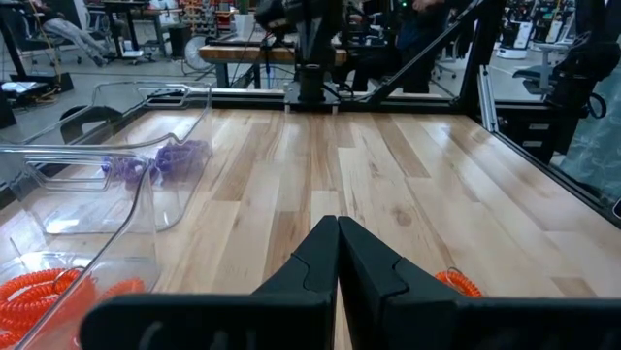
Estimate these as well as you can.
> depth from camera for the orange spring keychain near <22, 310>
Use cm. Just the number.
21.6
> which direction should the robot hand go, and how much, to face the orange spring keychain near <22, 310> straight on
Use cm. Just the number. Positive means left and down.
(21.1, 10.4)
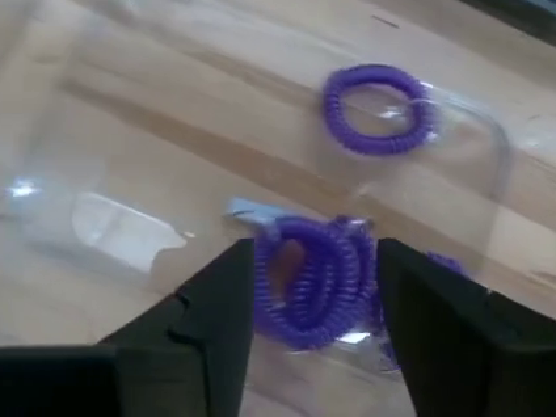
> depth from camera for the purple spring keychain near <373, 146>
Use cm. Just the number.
22.0
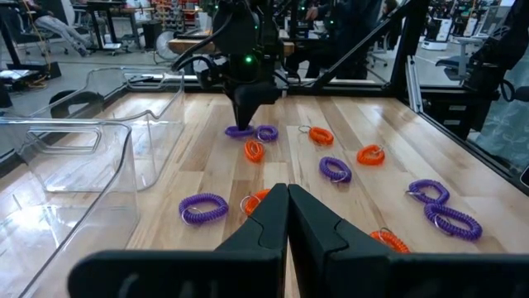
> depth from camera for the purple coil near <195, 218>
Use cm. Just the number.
29.3
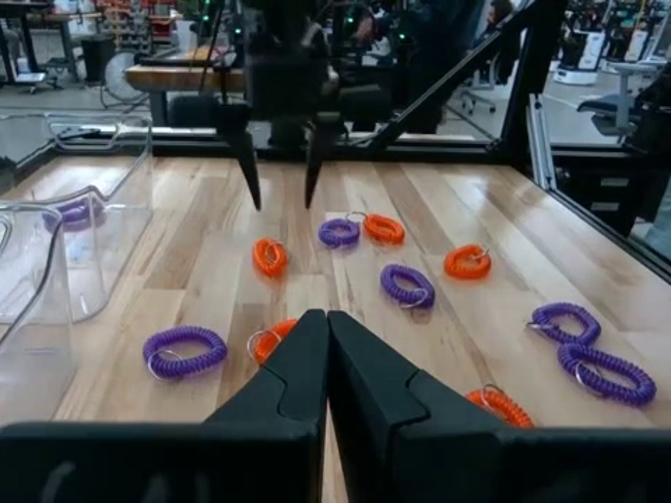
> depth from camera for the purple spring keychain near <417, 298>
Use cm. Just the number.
37.4
